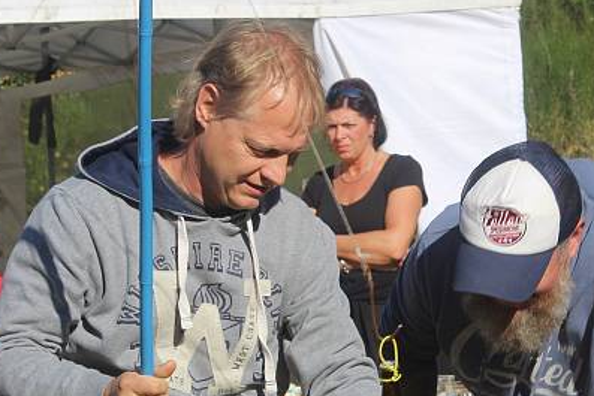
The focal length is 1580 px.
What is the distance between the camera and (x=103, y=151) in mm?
2995

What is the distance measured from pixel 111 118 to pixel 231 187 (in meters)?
8.09

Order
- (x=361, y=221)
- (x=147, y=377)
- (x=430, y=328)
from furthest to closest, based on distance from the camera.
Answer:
(x=361, y=221), (x=430, y=328), (x=147, y=377)

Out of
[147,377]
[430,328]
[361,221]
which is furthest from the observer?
[361,221]

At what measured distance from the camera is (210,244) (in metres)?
2.94

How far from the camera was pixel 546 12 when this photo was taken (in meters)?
16.7

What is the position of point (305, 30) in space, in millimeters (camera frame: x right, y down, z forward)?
(44, -796, 7552)

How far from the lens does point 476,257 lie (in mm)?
2576

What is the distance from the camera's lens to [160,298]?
287 centimetres

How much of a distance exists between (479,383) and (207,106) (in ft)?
2.38

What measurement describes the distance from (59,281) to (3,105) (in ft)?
30.5

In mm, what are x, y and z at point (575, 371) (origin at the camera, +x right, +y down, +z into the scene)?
(493, 307, 2760)

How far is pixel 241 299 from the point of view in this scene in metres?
2.96

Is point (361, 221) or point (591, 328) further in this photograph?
point (361, 221)

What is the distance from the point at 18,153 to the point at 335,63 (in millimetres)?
5520

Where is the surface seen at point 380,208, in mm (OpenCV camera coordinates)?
(346, 43, 6508)

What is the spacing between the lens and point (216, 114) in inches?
113

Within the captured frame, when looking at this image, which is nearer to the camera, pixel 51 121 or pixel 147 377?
pixel 147 377

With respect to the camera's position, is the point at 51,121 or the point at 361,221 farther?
the point at 51,121

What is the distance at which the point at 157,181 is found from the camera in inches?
115

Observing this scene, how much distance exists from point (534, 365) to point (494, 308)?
0.63 ft

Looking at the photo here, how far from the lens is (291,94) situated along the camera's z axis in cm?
285

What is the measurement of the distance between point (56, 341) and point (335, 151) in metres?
3.79
